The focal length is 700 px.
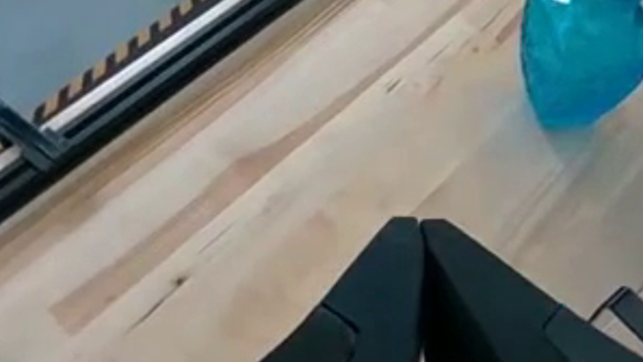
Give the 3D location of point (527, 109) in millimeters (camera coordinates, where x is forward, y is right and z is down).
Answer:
(489, 147, -51)

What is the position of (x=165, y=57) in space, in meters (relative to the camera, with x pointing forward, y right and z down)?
(0.506, -0.111, -0.089)

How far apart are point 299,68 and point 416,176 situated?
122 mm

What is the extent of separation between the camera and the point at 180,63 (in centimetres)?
50.5

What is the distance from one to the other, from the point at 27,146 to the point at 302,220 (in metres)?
0.180

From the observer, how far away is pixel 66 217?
0.459 metres

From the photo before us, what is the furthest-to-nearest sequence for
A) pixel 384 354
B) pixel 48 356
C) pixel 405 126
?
pixel 405 126, pixel 48 356, pixel 384 354

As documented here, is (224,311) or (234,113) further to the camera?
(234,113)

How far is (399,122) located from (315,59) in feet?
0.270

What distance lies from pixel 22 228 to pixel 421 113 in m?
0.272

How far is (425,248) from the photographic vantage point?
0.303ft

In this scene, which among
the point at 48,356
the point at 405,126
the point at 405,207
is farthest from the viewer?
the point at 405,126

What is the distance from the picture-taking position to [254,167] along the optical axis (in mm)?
473

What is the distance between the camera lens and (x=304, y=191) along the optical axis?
1.521 ft

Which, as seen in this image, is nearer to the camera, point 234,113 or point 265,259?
point 265,259

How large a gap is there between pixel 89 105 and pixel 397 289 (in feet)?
1.453

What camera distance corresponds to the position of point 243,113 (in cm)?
49.5

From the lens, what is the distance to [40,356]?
0.418 m

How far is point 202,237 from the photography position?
450 mm

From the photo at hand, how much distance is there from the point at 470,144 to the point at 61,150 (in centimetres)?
26.9

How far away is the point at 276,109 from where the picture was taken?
0.495m

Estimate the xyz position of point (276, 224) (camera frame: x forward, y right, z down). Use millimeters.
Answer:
(453, -28, 27)

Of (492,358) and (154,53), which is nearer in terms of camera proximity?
(492,358)
